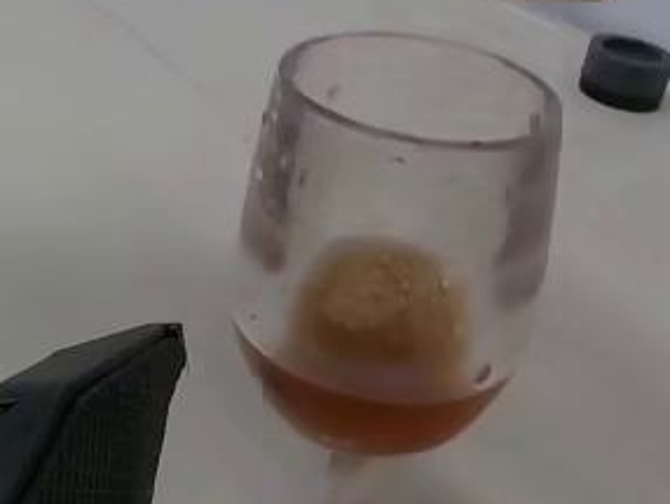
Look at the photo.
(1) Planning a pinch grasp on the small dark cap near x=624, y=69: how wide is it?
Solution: I'd put it at 2.4 inches.
